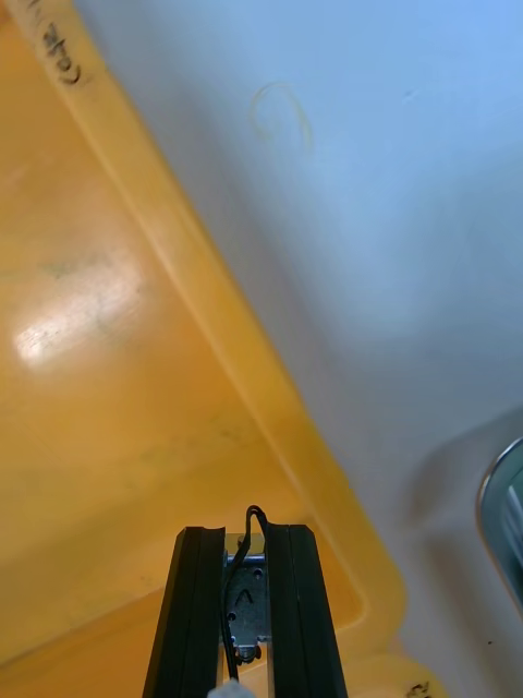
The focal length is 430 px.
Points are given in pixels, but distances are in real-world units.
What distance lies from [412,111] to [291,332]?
0.11m

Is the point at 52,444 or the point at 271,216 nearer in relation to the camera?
the point at 271,216

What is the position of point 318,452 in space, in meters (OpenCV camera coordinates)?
(0.023, 0.038, 0.143)

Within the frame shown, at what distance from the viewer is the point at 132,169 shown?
0.13 m

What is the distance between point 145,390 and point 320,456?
10.1 cm

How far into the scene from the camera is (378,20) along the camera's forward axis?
17.8cm

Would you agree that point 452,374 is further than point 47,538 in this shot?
No

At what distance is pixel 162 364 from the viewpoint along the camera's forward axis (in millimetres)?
206

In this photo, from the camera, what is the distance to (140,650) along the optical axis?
0.20 metres

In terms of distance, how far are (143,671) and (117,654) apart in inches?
0.94

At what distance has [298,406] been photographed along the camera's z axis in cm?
14.0

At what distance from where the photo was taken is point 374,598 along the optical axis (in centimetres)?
15.2

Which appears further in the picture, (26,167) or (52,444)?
(52,444)

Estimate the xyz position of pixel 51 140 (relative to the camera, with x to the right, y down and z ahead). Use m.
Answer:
(-0.089, -0.088, 0.189)

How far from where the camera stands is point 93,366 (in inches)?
8.19

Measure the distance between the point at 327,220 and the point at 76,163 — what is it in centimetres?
11.6

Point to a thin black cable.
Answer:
(251, 521)

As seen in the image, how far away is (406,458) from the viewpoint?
0.21 m
